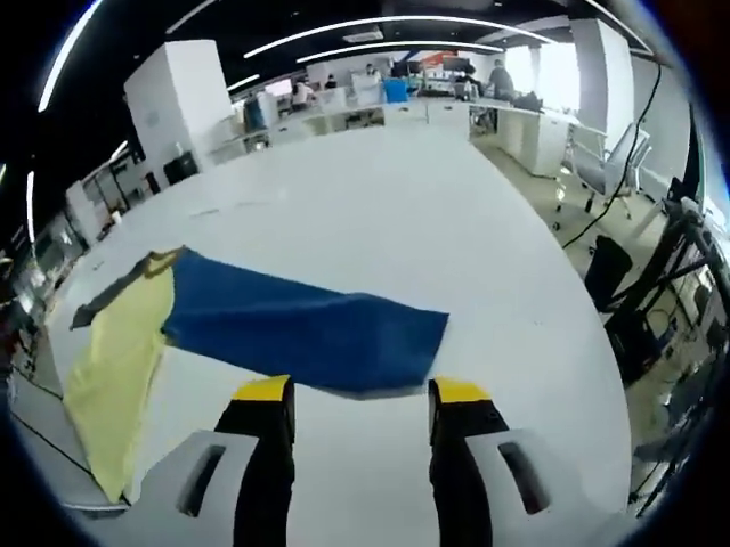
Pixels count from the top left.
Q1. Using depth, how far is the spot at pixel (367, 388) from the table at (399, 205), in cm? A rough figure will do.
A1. 25 cm.

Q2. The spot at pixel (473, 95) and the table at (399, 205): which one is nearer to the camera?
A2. The table at (399, 205).

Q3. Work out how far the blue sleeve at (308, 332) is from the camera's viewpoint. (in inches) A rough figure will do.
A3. 8 in.

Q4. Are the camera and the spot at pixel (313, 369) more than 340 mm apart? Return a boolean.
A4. False

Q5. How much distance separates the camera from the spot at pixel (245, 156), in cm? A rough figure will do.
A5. 92 cm.

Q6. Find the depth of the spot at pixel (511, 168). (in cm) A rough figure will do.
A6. 209 cm.

